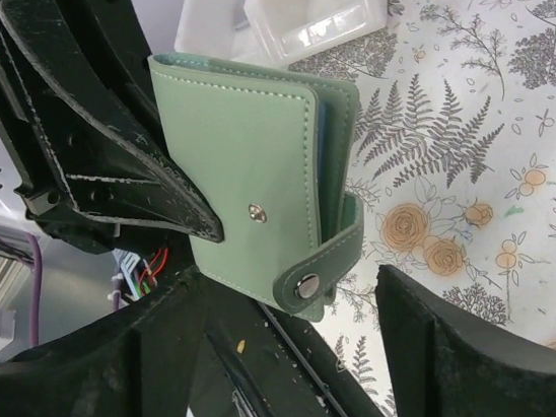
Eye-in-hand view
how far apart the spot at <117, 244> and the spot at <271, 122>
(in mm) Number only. 388
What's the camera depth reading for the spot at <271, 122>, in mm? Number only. 141
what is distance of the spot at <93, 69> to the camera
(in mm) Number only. 199
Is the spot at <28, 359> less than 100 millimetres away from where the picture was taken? yep
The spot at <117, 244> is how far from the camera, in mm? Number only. 482
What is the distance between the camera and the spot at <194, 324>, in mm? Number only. 134
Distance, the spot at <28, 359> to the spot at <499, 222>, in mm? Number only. 299
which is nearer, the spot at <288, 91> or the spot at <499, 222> spot at <288, 91>
